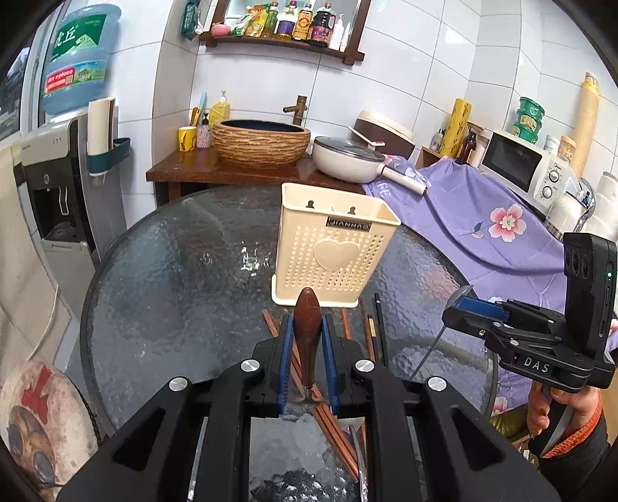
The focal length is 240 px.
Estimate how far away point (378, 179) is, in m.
0.843
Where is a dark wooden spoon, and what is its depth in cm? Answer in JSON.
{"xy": [307, 328], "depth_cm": 11.5}
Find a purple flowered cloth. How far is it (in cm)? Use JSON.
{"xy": [475, 216], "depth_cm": 76.2}
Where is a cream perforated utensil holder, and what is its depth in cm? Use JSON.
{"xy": [333, 255], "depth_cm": 28.7}
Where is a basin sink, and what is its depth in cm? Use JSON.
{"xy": [261, 141], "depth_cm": 68.5}
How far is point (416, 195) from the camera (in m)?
0.787
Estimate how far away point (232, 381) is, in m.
0.065
